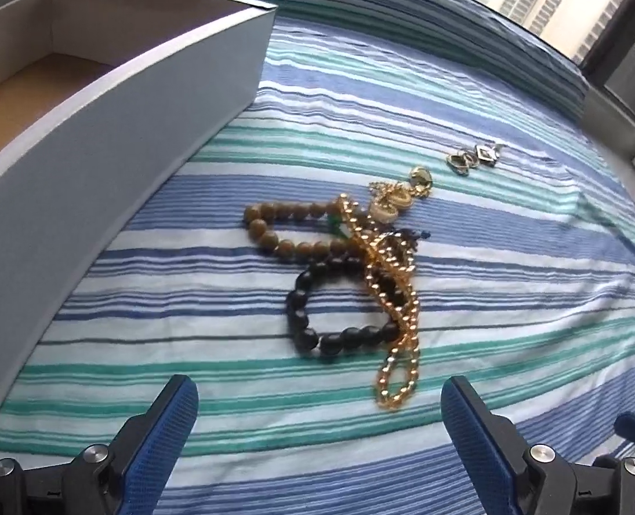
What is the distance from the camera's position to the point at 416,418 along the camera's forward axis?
0.188 m

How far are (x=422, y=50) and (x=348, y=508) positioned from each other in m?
0.705

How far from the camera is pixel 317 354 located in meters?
0.196

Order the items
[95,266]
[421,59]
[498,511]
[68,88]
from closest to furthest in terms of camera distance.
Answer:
[498,511], [95,266], [68,88], [421,59]

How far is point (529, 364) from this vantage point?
235 millimetres

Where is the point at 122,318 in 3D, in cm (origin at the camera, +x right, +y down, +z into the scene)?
(-10.7, 3.2, 17.4)

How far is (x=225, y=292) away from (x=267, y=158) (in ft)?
0.412

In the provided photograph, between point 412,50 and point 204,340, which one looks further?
point 412,50

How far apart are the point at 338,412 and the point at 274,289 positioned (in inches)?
3.16

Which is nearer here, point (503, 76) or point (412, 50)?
point (412, 50)

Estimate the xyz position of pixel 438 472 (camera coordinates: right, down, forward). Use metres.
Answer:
(0.070, 0.123, 0.171)

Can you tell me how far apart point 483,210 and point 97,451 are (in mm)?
353

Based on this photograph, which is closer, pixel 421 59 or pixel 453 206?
pixel 453 206

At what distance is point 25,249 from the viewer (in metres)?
0.121

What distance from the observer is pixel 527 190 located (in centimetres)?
38.7

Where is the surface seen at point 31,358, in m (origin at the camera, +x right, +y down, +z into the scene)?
(-0.156, 0.051, 0.143)

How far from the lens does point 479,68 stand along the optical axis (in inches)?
24.53

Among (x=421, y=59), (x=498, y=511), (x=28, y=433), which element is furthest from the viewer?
(x=421, y=59)

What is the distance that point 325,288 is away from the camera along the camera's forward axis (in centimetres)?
22.2

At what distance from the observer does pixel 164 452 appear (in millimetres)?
80

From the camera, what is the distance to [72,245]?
0.158 meters

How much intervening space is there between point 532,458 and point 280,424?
0.131m

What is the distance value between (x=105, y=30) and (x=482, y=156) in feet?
1.475
